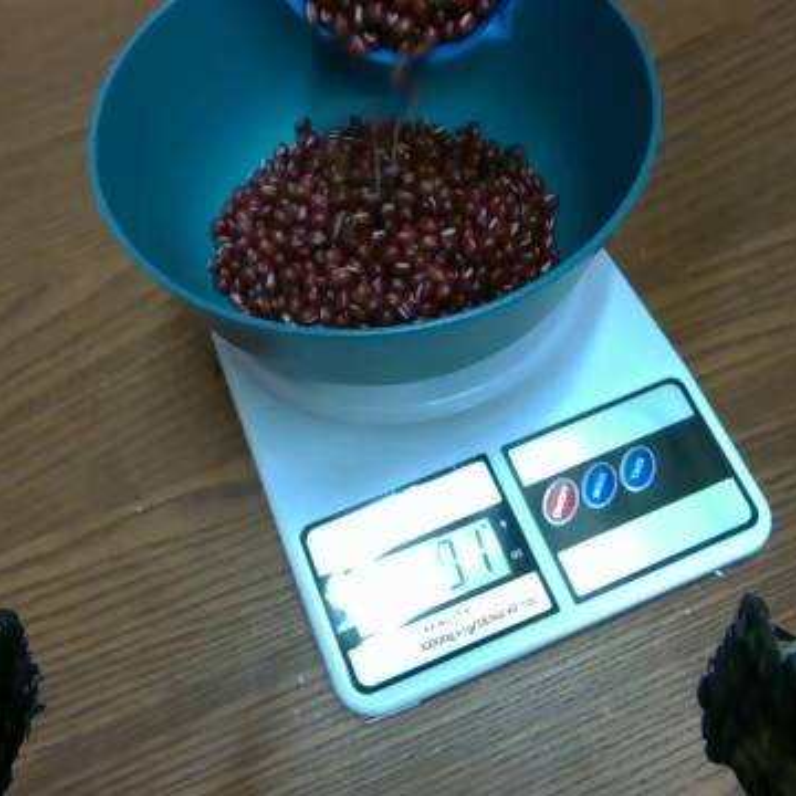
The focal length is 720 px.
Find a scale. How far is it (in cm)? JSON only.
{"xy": [507, 496], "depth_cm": 23.7}
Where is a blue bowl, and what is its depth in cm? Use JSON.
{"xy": [228, 69], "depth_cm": 26.0}
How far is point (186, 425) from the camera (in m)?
0.280
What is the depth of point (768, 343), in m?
0.276
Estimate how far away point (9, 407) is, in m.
0.290
